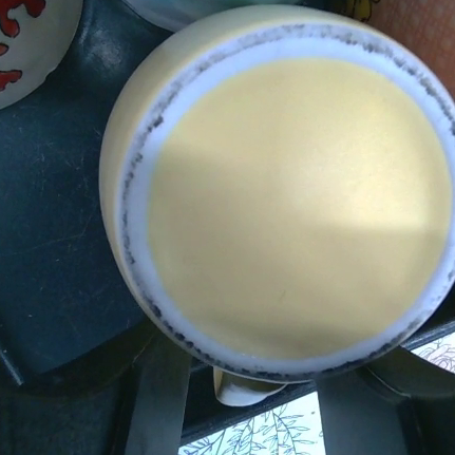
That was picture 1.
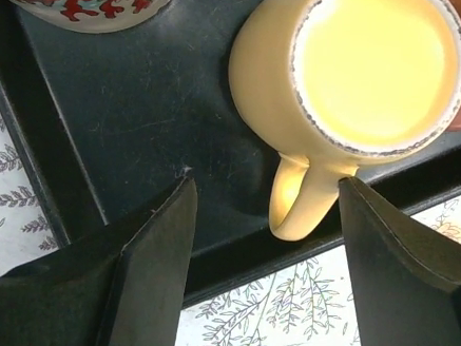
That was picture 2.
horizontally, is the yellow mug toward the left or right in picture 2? Right.
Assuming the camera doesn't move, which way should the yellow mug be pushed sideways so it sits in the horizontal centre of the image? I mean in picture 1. Left.
